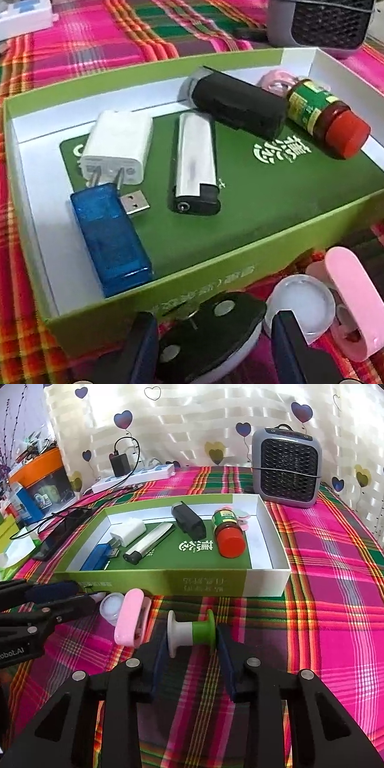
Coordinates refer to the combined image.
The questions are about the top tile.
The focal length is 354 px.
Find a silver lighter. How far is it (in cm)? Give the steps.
Pixel: (195, 165)
Edge pixels: (175, 163), (215, 163)
Apparent size = 215 − 175 = 40 px
True size ≈ 2.1 cm
Distance from the camera = focal length × true size ÷ apparent size = 354 × 2.1 ÷ 40 = 18.6 cm
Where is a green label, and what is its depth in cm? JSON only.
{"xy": [321, 119], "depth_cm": 20.6}
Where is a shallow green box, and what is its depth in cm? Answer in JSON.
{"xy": [212, 265], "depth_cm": 11.9}
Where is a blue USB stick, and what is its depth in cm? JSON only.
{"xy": [109, 239], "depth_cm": 14.0}
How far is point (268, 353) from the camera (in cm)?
13.6
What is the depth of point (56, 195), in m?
0.171
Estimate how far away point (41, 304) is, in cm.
10.1
